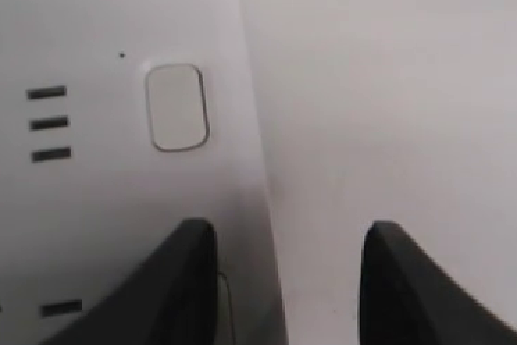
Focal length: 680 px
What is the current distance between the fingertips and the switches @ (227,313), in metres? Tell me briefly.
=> Measured at the fingertips, my distance to the switches @ (227,313) is 0.019m.
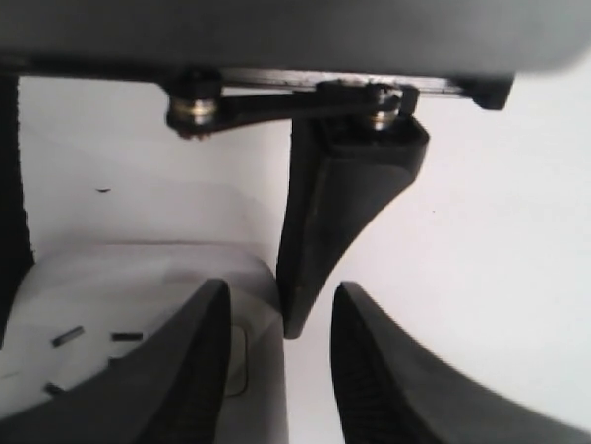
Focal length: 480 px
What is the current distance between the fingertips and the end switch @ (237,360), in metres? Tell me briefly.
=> Measured at the fingertips, my distance to the end switch @ (237,360) is 0.016m.
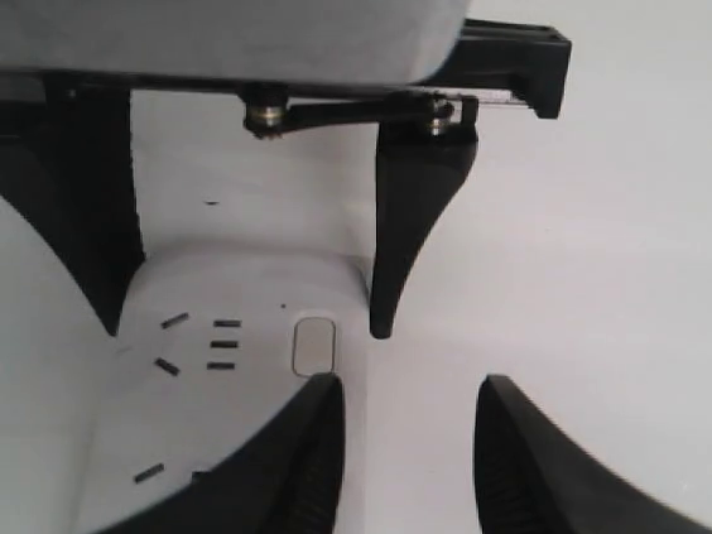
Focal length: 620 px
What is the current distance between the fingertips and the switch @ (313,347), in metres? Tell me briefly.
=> Measured at the fingertips, my distance to the switch @ (313,347) is 0.069m.
